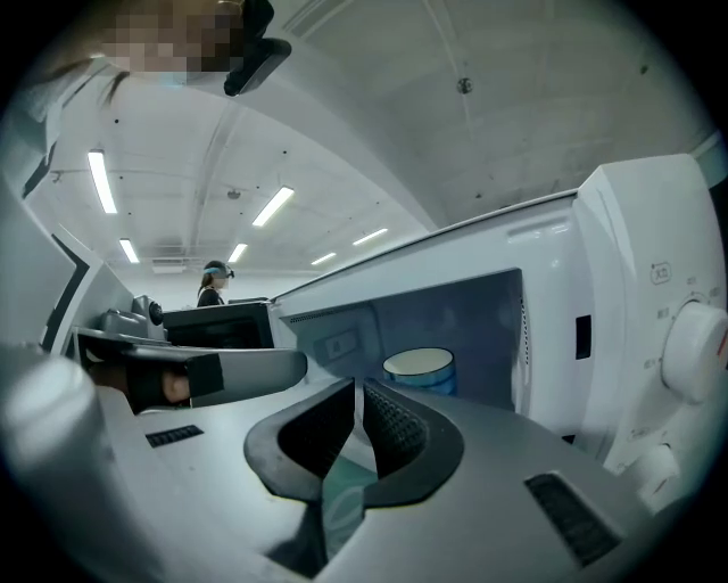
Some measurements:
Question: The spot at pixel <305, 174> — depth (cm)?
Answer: About 274.5 cm

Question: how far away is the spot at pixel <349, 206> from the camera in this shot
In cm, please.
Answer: About 414.7 cm

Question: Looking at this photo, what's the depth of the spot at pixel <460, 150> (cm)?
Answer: About 239.3 cm

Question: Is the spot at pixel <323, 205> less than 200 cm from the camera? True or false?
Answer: False

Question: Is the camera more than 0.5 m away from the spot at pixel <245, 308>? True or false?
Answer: False

